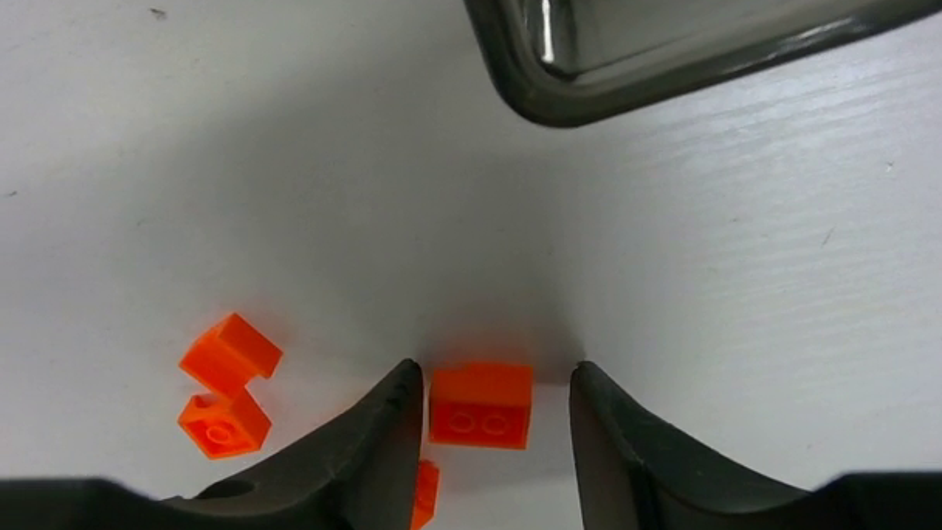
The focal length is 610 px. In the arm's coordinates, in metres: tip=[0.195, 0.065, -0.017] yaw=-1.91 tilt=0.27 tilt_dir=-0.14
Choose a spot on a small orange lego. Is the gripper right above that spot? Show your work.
Small orange lego: at (481, 400)
Where the gripper would land: (495, 377)
Gap right in the picture: about -0.003 m
Gap up in the picture: about 0.000 m
Picture right, in the arm's axes = (cos(yaw), sin(yaw)) = (cos(-1.91), sin(-1.91)) = (-0.333, -0.943)
Picture up, in the arm's axes = (-sin(yaw), cos(yaw)) = (0.943, -0.333)
Move = gap right * picture right + gap up * picture up = -0.003 * (-0.333, -0.943) + 0.000 * (0.943, -0.333) = (0.001, 0.003) m
New position = tip + move = (0.195, 0.065) + (0.001, 0.003) = (0.196, 0.068) m
Length of the move = sqrt(0.001^2 + 0.003^2) = 0.003 m
Lined up (within 0.02 m)? 0.003 < 0.02, so yes
